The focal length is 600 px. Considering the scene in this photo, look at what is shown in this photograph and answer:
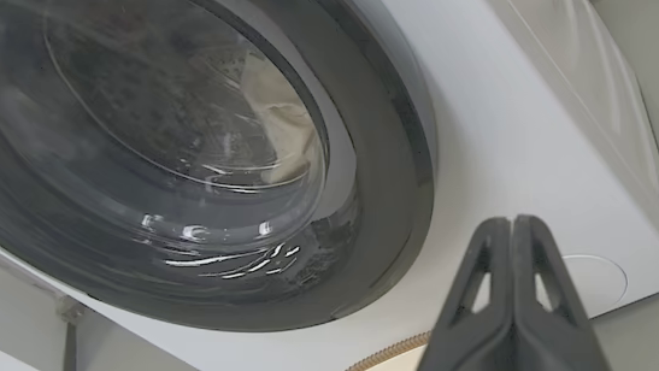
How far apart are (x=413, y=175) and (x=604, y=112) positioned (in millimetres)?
210

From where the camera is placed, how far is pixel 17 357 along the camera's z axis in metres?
2.004

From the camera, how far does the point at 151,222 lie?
0.638 m

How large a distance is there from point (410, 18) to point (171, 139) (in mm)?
333

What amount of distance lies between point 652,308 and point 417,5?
396 millimetres

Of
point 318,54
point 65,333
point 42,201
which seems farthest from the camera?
point 65,333

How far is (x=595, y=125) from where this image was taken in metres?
0.456

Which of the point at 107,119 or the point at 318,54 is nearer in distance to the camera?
the point at 318,54

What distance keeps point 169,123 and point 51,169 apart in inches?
4.13

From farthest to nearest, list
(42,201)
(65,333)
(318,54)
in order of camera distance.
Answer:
1. (65,333)
2. (42,201)
3. (318,54)

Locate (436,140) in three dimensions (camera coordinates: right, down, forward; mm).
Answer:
(81, -34, 451)

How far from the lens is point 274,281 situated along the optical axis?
0.583m

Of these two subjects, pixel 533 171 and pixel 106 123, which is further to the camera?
pixel 106 123

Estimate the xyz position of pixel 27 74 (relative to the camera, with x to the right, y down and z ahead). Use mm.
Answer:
(-250, -97, 574)

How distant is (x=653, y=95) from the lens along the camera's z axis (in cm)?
75.0

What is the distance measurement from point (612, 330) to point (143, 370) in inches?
46.04

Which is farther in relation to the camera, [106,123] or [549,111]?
[106,123]

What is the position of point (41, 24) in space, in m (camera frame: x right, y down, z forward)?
(-0.228, -0.132, 0.542)

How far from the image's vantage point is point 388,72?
38.6 cm

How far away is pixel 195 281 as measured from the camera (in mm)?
617

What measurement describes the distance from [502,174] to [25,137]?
16.32 inches

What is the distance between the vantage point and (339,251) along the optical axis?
20.83 inches

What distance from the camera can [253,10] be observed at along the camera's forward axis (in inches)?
15.00
